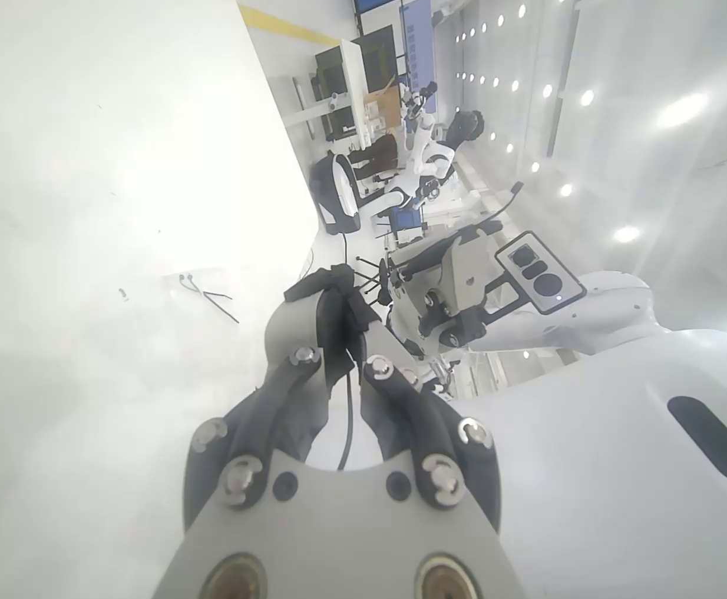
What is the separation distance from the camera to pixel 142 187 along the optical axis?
25.1 centimetres

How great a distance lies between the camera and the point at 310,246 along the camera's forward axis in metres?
0.621

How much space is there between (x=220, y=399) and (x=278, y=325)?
0.874 feet

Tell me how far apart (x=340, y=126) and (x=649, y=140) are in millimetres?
3727

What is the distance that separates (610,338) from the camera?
16.16 inches

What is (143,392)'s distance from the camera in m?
0.229

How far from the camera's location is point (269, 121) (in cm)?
51.1

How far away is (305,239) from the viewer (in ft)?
1.978

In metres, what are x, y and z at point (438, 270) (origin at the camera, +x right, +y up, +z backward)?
(0.041, 0.016, -0.150)

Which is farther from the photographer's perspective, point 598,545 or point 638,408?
point 638,408

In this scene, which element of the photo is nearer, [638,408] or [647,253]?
[638,408]

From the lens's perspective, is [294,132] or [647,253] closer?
[294,132]

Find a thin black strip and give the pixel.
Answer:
[350, 414]

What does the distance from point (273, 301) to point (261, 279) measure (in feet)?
0.144

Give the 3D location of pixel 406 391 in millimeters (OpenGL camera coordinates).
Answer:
(13, -29, -82)

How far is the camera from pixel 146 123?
26.2 centimetres

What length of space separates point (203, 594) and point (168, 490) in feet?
0.941

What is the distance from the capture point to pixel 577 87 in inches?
160.07
